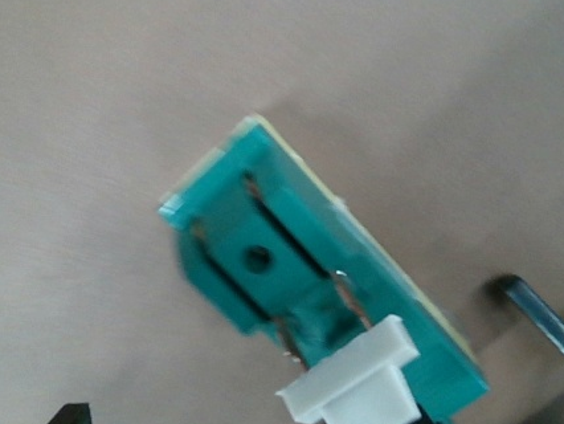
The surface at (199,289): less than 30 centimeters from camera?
yes
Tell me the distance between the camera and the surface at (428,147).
about 17.9 centimeters
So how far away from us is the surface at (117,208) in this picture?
about 18.9 centimeters
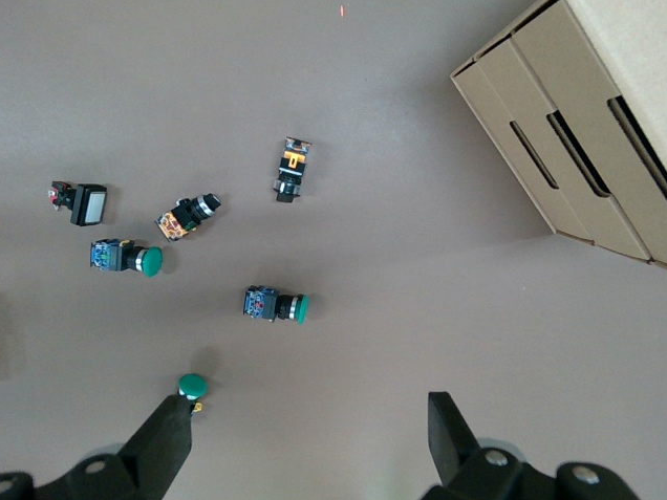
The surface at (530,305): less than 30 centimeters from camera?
no
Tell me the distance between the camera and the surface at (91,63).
about 48.0 centimeters
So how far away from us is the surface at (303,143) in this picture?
about 47.0 centimeters
